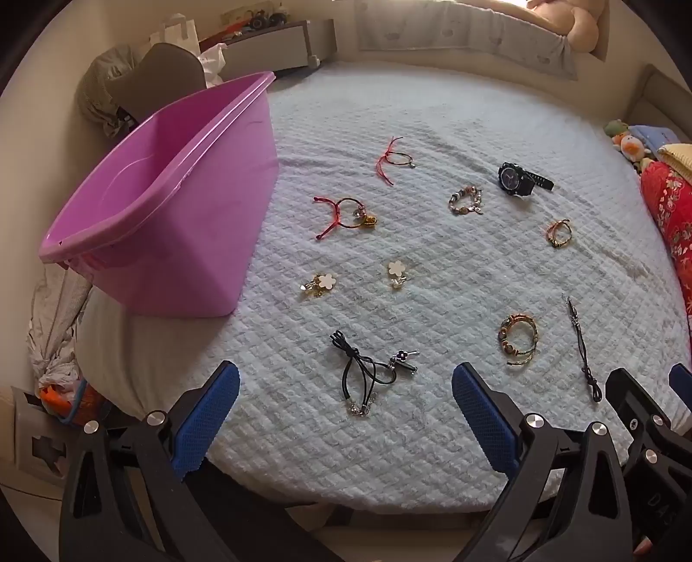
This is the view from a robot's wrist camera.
Q: How much more distant from the viewpoint is the surface at [350, 153] than the surface at [248, 382] (centimeters)?
A: 19.9 cm.
Q: How much more distant from the viewpoint is the surface at [408, 149] than the surface at [246, 154] (centimeters)?
A: 17.1 cm.
Q: How much more distant from the viewpoint is the surface at [349, 257] than the surface at [488, 367] (centimeters)?
A: 8.2 cm.
Q: camera to the surface at [359, 173] distance pls
(in centimeters)
A: 40.8 cm.
